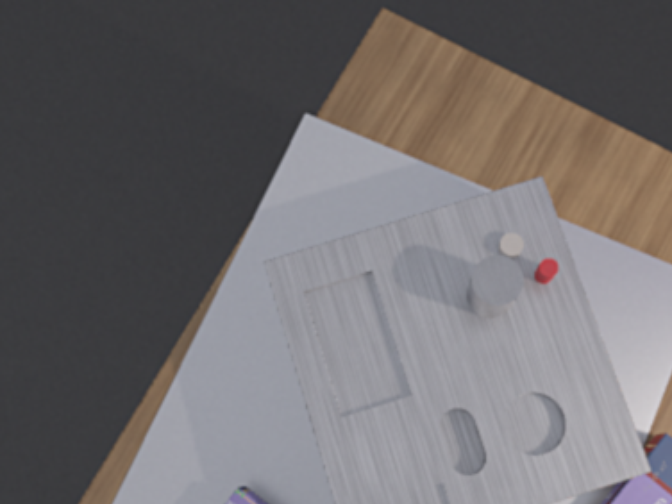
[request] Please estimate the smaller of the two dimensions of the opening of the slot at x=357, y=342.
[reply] About 4.8 cm.
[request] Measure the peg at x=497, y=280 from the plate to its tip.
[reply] About 4.0 cm.
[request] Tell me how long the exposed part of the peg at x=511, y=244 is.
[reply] About 0.9 cm.
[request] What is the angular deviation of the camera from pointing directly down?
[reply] About 17 degrees.
